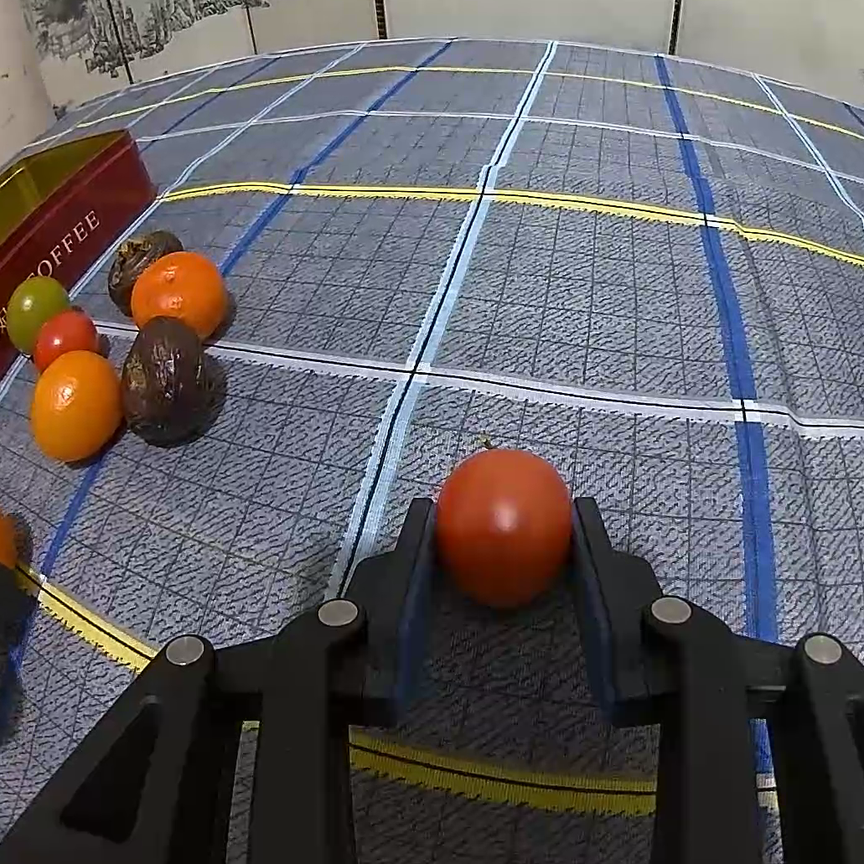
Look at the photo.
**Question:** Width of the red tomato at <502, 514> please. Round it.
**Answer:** 3 centimeters.

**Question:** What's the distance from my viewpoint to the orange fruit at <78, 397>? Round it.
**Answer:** 12 centimeters.

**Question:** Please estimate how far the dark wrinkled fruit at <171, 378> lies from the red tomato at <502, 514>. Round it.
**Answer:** 11 centimeters.

